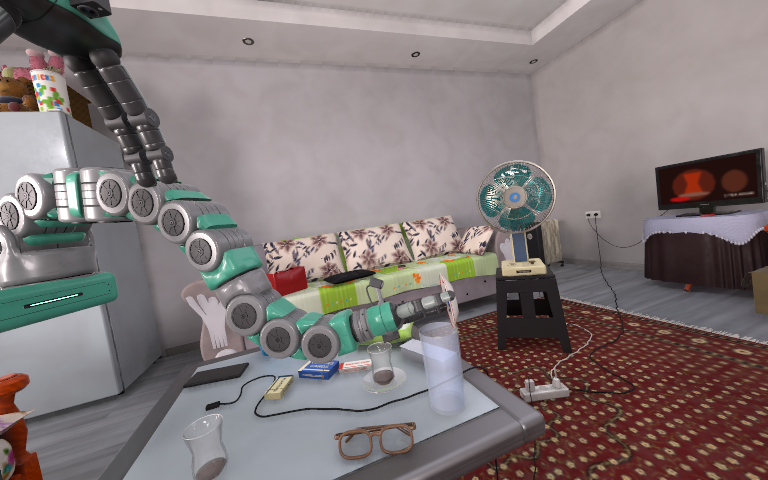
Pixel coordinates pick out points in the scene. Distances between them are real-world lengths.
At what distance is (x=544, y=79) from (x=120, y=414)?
5128 mm

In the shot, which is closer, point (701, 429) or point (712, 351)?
point (701, 429)

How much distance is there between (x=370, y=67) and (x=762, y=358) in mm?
3536

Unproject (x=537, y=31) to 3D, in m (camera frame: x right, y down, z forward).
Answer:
(1.641, -2.228, 3.006)

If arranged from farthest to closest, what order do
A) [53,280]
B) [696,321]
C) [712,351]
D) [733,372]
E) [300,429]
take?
[696,321], [712,351], [733,372], [53,280], [300,429]

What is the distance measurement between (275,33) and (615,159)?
11.634 feet

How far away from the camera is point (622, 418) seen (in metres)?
1.086

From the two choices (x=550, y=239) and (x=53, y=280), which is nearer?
(x=53, y=280)

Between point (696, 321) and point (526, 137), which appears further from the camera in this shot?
point (526, 137)

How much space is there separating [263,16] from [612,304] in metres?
3.513

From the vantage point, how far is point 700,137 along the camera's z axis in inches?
94.00

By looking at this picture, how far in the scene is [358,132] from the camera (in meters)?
3.008

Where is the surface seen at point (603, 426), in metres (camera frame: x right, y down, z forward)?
(0.828, 0.704, 1.062)

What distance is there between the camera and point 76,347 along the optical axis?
173.7cm

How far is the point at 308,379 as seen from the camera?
28.13 inches

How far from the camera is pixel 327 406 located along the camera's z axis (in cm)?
59.3

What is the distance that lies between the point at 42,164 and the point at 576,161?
15.452ft

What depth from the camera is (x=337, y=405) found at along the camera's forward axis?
592 mm

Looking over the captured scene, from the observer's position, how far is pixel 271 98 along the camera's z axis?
272.0 centimetres

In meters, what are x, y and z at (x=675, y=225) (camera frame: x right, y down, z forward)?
(2.296, -0.114, 2.215)

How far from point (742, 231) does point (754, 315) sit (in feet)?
1.927

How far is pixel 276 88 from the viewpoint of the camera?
273.4 cm

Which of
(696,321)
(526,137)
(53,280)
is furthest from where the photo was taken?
(526,137)
